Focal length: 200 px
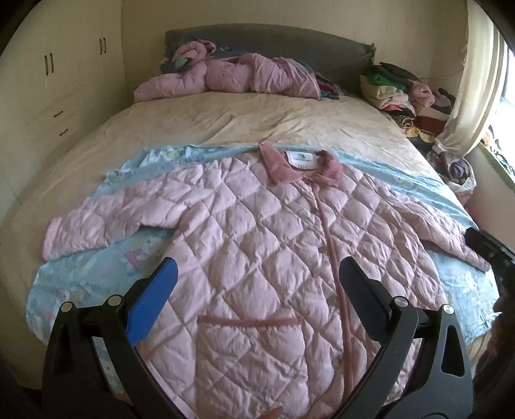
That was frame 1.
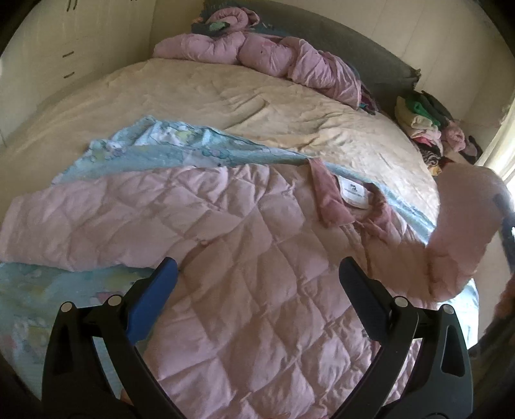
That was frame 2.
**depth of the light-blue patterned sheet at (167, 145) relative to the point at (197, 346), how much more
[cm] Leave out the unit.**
20.0

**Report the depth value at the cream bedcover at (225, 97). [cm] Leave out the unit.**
64.6

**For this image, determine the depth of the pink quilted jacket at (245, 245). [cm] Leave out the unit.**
26.4

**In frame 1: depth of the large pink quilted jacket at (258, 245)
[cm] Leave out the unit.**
33.7

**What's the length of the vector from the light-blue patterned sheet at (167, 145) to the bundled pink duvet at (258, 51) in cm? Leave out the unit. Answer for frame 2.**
98.2

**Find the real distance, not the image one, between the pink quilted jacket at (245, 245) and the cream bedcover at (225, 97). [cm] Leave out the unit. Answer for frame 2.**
59.9

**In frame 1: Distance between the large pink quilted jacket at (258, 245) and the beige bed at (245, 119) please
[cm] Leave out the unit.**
68.0

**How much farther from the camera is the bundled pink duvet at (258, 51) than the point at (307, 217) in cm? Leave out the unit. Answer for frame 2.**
59.0

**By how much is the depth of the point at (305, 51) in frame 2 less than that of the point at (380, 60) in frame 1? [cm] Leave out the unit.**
59.1

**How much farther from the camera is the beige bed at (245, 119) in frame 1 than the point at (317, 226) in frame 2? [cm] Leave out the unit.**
51.3

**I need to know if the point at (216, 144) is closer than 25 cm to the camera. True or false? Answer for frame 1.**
false

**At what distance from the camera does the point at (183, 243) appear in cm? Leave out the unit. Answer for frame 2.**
22.8

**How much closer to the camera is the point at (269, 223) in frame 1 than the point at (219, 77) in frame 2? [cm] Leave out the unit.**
41.5

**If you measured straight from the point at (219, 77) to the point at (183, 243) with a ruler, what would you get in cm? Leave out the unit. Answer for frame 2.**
87.8

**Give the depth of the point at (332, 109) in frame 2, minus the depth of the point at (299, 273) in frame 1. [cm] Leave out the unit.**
57.9

